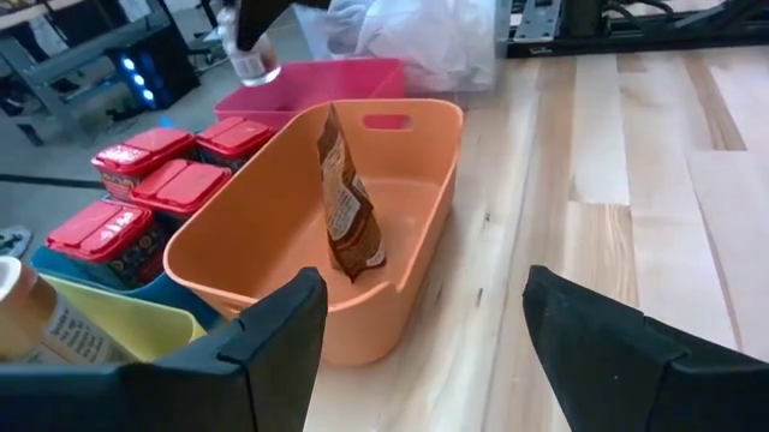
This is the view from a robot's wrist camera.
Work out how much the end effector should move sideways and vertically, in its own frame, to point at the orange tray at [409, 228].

It's 0.7 centimetres right and 6.7 centimetres down.

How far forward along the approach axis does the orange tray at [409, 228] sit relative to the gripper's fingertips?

That'd be 21.9 centimetres.

